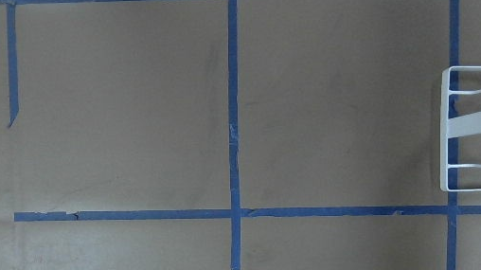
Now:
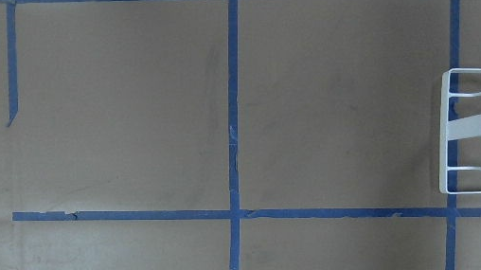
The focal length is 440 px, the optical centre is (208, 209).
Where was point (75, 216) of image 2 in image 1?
[76, 216]
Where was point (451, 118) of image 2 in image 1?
[451, 116]
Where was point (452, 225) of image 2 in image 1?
[452, 222]
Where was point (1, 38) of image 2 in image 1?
[1, 39]
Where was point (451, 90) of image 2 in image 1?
[451, 88]
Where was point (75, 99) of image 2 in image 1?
[75, 100]
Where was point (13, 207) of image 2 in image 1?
[15, 207]
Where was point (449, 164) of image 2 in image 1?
[449, 162]
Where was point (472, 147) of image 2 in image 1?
[472, 144]
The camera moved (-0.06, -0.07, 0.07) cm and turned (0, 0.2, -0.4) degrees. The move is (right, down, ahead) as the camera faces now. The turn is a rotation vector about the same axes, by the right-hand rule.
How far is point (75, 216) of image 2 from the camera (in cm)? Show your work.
In image 1: (76, 216)
Lens distortion: small
With the camera's turn undone = (76, 216) rotated by (0, -0.2, 0.4) degrees = (74, 215)
Parallax in x = 74 − 75 = -1 px, too small to triangulate
Estimated depth ≈ 49.5 cm
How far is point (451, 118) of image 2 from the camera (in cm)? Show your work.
In image 1: (451, 116)
Lens distortion: small
With the camera's turn undone = (451, 116) rotated by (0, -0.2, 0.4) degrees = (450, 118)
Parallax in x = 450 − 451 = -1 px, too small to triangulate
Estimated depth ≈ 47.7 cm
